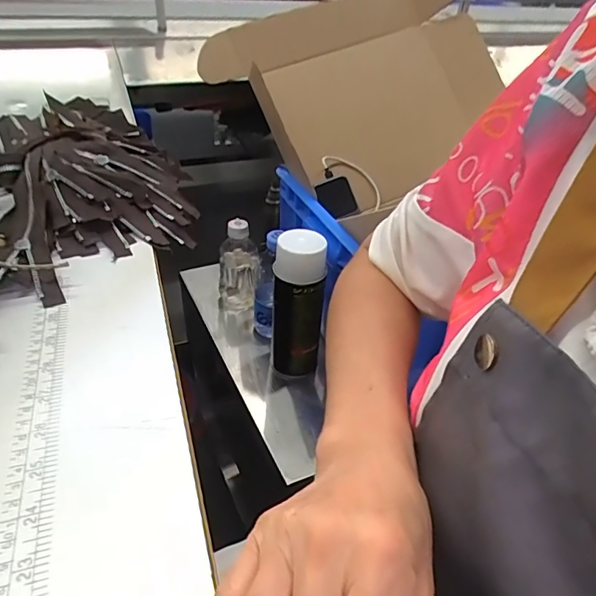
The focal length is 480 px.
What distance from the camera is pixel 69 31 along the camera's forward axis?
88.9 cm

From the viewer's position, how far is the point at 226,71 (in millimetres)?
752

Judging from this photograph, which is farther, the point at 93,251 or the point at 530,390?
the point at 93,251

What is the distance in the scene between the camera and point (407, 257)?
327mm

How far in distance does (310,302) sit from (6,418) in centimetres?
37.2

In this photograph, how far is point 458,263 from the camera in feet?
0.97

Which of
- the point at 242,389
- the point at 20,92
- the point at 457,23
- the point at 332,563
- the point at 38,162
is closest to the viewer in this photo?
the point at 332,563

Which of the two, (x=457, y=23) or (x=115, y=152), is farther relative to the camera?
(x=457, y=23)

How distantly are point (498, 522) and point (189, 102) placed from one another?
101.3cm

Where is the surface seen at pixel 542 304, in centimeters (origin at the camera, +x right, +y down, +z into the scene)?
(9.6, 0.2, 18.9)

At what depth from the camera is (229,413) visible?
3.464ft

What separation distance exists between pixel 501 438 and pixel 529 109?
153 millimetres

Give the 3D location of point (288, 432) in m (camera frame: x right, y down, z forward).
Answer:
(-0.011, 0.166, 0.594)

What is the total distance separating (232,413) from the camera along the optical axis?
3.472 ft

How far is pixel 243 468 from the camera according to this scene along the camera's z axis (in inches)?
41.09

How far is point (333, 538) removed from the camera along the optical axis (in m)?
0.17

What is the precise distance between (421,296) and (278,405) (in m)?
0.34

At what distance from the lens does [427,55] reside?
33.27 inches

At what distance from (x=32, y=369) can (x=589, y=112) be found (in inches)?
12.95

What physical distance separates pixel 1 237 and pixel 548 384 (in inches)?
17.28

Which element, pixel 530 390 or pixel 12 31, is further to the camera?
pixel 12 31

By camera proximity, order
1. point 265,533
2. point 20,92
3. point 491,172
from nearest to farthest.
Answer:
point 265,533 → point 491,172 → point 20,92

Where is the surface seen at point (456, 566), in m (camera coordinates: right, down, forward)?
(0.068, 0.114, 0.205)
